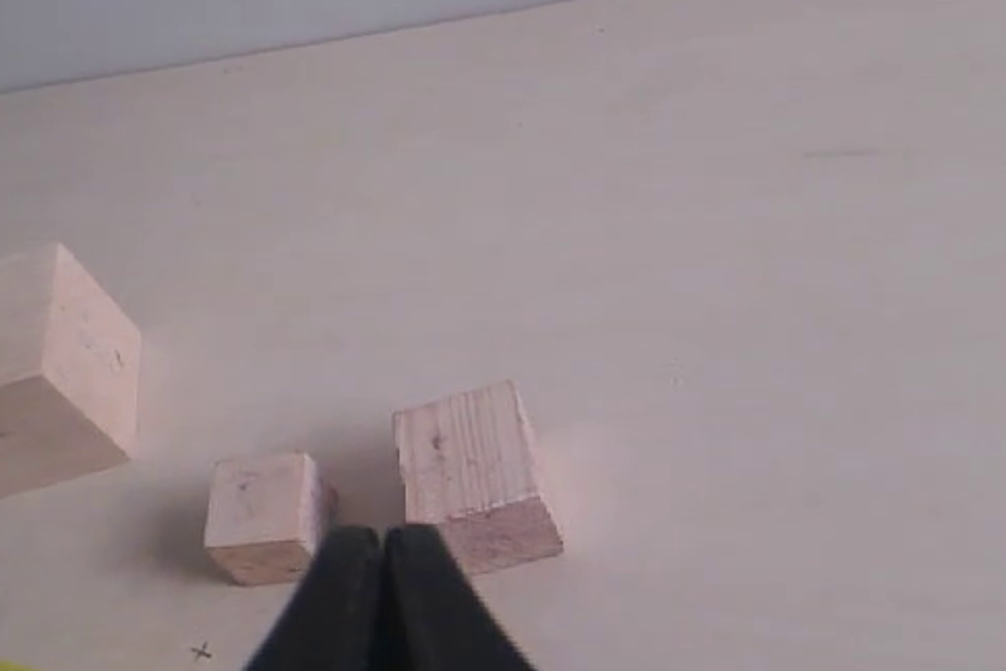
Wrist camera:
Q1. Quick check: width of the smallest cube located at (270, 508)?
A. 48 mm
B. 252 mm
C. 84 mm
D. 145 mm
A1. A. 48 mm

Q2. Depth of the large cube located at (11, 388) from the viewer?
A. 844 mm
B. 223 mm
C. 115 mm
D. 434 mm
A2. D. 434 mm

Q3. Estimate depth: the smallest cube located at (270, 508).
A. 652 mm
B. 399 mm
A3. B. 399 mm

